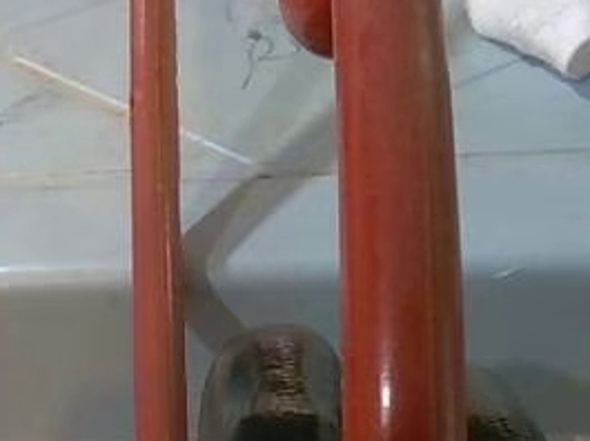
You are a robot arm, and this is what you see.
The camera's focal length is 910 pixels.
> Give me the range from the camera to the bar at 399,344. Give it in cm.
6.1 centimeters.
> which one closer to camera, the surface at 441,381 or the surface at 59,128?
The surface at 441,381.
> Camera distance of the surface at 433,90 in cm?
6.8 centimeters.
